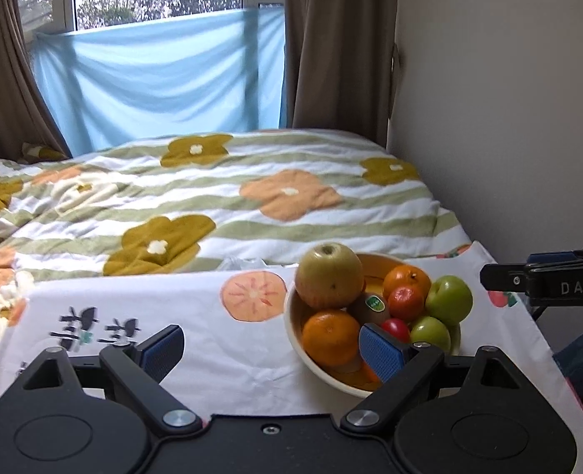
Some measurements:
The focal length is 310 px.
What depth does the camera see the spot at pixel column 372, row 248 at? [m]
0.727 m
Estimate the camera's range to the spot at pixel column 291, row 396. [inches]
10.8 in
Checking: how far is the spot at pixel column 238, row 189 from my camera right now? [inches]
36.3 in
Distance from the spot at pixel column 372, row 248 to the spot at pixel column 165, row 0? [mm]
1447 mm
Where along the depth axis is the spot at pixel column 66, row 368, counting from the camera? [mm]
70 mm
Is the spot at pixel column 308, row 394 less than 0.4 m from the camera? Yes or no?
yes
